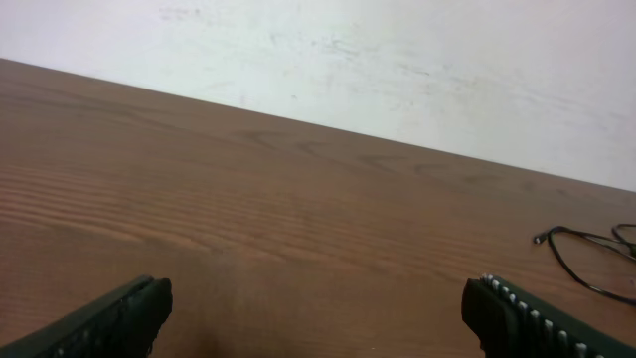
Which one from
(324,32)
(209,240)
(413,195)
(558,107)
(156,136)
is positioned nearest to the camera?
(209,240)

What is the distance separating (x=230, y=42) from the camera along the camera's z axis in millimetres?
524

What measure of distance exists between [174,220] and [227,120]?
0.253 metres

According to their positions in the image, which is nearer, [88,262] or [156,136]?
[88,262]

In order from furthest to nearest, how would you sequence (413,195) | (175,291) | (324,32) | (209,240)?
(324,32) > (413,195) > (209,240) > (175,291)

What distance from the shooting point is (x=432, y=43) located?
54.2 cm

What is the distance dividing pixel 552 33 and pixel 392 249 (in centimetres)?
48.6

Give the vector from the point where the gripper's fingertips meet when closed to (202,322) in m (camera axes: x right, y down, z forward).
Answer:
(-0.090, 0.076, 0.151)

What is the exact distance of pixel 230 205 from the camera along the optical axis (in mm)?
366

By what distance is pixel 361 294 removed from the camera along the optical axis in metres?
0.306

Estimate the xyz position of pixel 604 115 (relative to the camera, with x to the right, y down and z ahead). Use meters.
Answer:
(0.564, -0.126, 0.634)

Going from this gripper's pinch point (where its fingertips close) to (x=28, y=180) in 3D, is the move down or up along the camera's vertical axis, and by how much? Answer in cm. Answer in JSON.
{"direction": "up", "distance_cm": 3.3}

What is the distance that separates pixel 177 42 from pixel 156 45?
3.5cm

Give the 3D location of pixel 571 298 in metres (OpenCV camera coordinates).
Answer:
(0.296, 0.141, 0.377)

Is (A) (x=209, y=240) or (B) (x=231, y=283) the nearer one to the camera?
(B) (x=231, y=283)

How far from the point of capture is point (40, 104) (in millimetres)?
441

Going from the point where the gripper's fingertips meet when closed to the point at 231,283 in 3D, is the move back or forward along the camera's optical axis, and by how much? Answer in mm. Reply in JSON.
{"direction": "forward", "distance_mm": 186}

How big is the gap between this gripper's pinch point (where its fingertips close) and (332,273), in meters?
0.232

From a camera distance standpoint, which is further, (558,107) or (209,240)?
(558,107)

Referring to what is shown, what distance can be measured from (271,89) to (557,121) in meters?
0.563

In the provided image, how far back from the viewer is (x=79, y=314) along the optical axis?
6.7cm

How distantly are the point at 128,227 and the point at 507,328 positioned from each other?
0.321m

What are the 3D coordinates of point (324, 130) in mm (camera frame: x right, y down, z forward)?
(7, -91, 605)

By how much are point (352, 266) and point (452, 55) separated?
16.65 inches

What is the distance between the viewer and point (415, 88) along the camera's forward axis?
582 mm

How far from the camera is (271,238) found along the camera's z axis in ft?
1.114

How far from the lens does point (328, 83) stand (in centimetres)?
56.8
